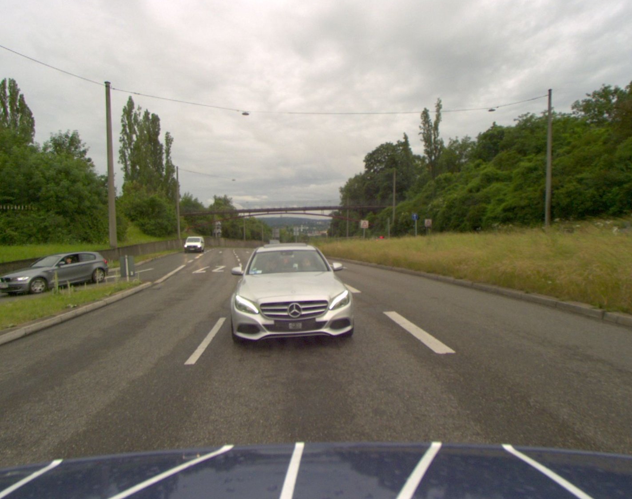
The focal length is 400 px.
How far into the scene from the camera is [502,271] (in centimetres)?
1040

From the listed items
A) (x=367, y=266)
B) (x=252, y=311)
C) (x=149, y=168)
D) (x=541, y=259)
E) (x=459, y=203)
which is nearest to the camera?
(x=252, y=311)

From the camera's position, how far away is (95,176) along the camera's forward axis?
3062 cm

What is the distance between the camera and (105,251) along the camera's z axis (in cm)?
2432

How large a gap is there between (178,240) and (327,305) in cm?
5126

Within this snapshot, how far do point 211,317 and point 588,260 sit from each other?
27.4 feet

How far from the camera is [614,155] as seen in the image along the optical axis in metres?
33.3

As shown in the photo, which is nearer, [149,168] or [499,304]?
[499,304]

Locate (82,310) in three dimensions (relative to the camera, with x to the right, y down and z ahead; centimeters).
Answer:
(-549, 143, 926)

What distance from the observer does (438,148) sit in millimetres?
73077

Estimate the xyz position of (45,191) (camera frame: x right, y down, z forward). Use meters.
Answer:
(-18.30, -3.93, 26.44)

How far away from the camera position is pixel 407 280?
14.9 m

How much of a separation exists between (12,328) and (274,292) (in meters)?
5.29

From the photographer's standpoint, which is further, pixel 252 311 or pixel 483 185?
pixel 483 185

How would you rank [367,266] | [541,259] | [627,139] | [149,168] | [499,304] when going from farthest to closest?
1. [149,168]
2. [627,139]
3. [367,266]
4. [541,259]
5. [499,304]

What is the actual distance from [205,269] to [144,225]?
2828cm

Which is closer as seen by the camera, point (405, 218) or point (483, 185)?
point (483, 185)

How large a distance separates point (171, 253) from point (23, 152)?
16.0 metres

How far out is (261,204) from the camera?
73841 millimetres

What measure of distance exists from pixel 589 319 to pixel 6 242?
3100cm

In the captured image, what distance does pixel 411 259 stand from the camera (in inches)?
638

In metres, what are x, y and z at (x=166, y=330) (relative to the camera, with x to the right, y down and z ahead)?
(-2.87, 1.53, 7.62)

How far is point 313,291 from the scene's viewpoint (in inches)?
242
